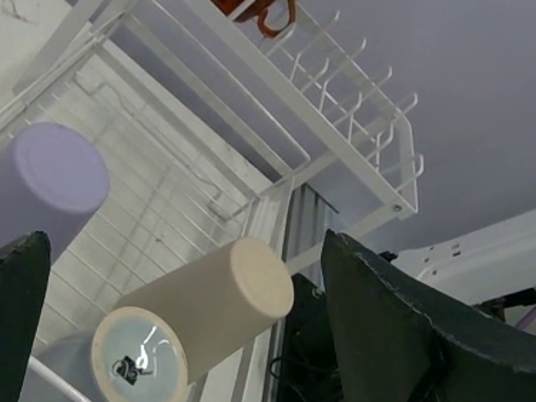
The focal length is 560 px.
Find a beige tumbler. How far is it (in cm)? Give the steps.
Location: (220, 301)
Opposite edges: (187, 266), (244, 344)
Apparent size = √((244 − 187)² + (344 − 266)²) = 97 px
Actual size ≈ 6.6 cm
Distance = focal length × actual size ÷ apparent size = 560 × 6.6 ÷ 97 = 38.1 cm
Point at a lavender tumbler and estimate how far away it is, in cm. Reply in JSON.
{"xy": [46, 184], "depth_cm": 29.5}
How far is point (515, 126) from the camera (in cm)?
74.6
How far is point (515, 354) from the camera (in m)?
0.071
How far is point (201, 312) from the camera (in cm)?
37.3
